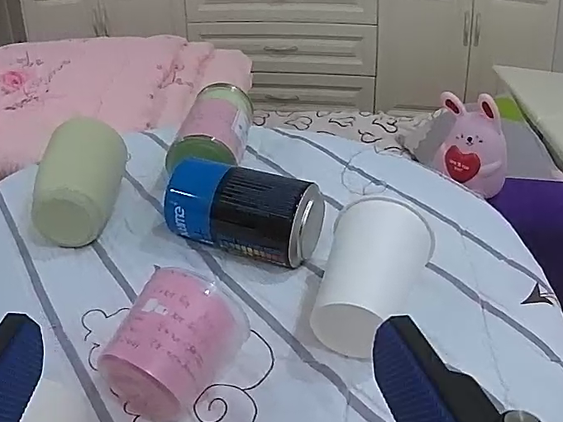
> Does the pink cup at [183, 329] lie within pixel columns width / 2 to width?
No
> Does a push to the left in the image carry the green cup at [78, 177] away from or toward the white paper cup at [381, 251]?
Away from
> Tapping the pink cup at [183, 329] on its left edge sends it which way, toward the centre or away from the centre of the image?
Toward the centre
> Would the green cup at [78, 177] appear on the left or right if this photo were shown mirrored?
Right
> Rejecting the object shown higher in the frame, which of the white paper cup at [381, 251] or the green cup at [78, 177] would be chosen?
The white paper cup
